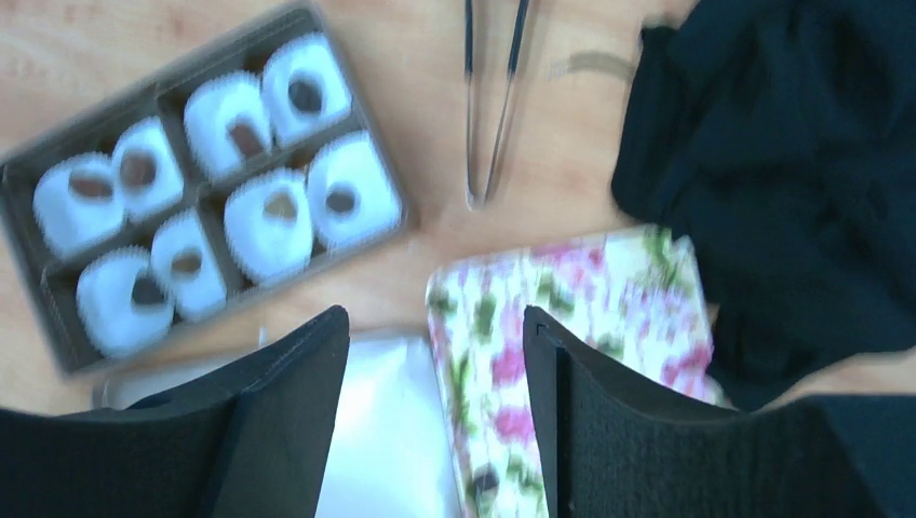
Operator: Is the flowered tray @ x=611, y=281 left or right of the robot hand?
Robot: right
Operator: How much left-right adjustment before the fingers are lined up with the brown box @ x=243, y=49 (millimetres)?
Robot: left 168 mm
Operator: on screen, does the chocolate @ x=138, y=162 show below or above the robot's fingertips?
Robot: above
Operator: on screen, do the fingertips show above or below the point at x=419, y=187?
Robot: below
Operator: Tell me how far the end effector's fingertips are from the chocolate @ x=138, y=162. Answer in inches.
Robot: 15.8 in
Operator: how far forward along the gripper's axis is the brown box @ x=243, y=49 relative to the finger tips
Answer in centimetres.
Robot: 29.5 cm
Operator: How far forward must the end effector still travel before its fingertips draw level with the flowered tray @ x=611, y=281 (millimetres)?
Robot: 148 mm
